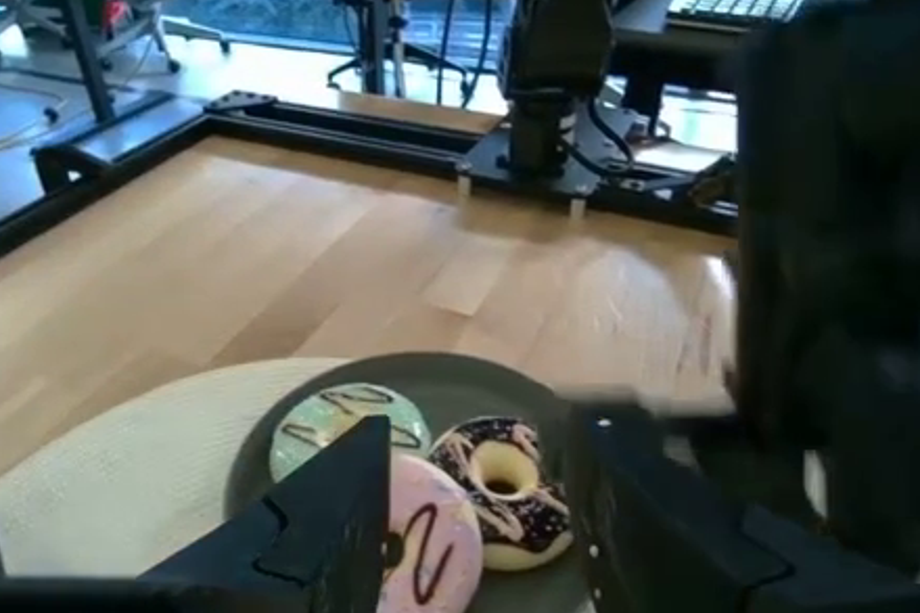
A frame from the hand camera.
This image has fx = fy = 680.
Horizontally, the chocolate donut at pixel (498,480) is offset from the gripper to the right.
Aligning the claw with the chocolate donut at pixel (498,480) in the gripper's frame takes 3 centimeters right and 13 centimeters down.
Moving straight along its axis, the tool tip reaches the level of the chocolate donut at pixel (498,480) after 19 centimeters.
